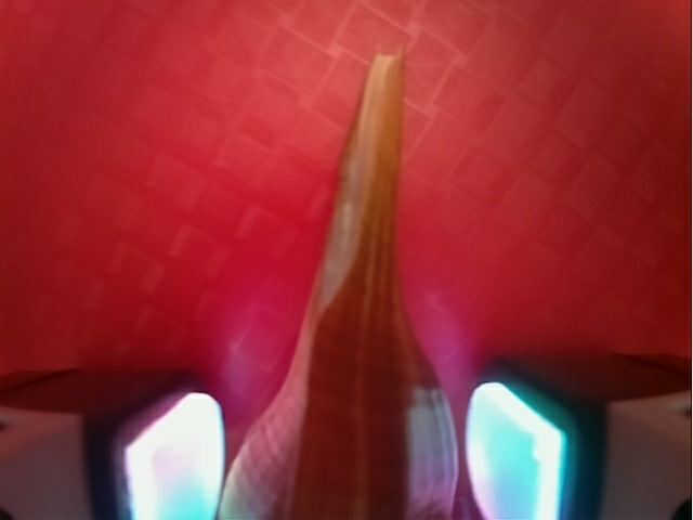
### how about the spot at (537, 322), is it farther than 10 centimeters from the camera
No.

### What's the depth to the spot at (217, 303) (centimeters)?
6.5

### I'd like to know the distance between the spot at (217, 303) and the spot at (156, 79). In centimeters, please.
3.9

